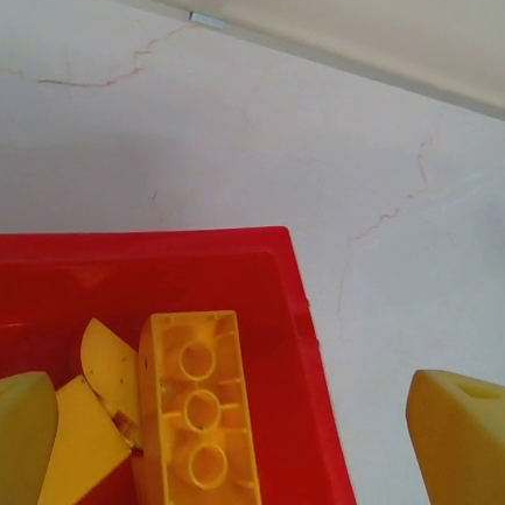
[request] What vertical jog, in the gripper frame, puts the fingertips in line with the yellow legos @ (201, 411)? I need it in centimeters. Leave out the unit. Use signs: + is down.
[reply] 5
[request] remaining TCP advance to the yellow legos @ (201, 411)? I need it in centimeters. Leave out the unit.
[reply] 4
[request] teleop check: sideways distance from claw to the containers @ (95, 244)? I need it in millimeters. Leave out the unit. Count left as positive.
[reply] 39
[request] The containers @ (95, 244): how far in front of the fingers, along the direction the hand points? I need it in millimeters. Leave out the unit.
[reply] 46
